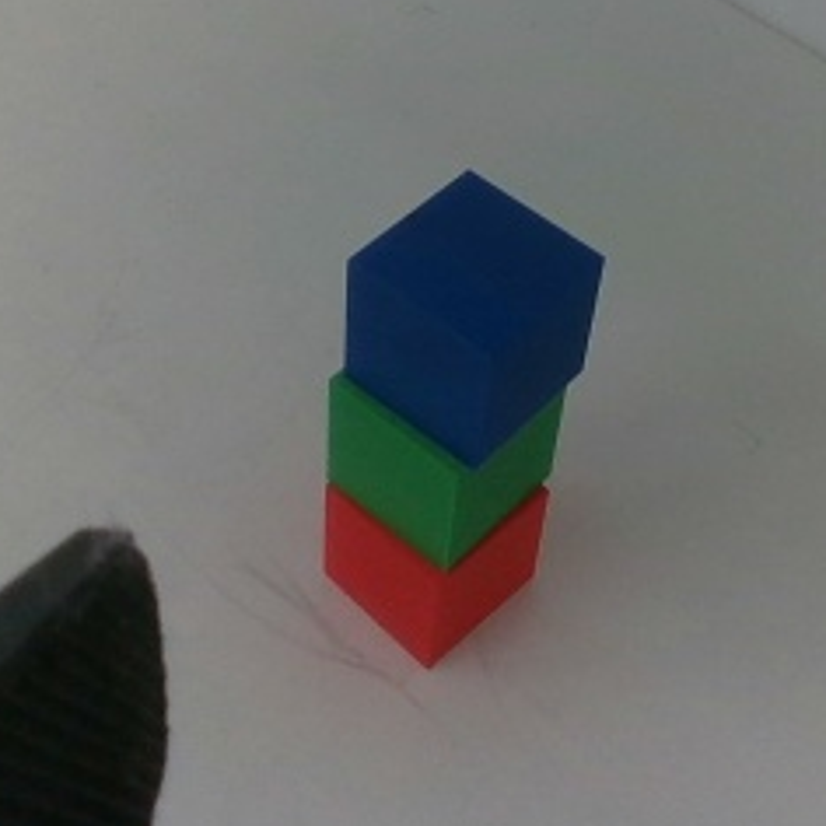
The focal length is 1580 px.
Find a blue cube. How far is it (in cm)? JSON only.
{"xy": [474, 281], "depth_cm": 41.3}
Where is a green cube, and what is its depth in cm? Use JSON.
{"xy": [435, 498], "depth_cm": 45.0}
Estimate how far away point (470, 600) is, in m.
0.50
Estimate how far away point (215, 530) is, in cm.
54.0
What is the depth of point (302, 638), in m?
0.52
